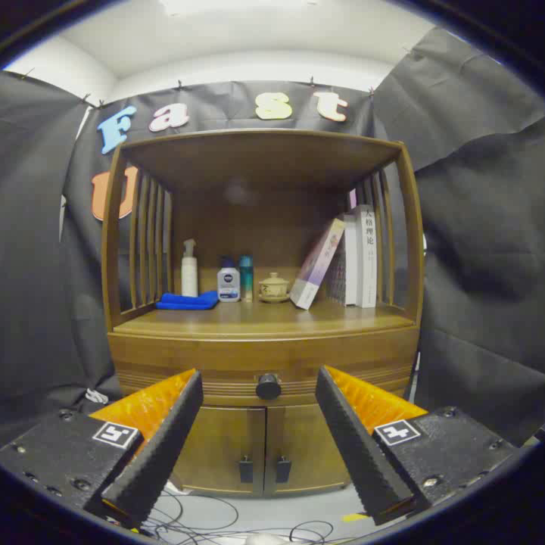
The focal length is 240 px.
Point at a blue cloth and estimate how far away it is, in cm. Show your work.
Pixel: (173, 301)
Opposite edges: (156, 302), (217, 299)
Apparent span = √((217 - 156)² + (302 - 299)²) = 61 px
Real span ≈ 14.9 cm
Distance from the camera = focal length · real span / apparent span = 240 · 14.9 / 61 = 58.6 cm
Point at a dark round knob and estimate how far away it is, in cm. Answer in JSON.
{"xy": [268, 387], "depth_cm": 31.0}
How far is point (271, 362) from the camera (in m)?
0.347
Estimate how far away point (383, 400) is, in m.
0.091
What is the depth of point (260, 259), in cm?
69.5
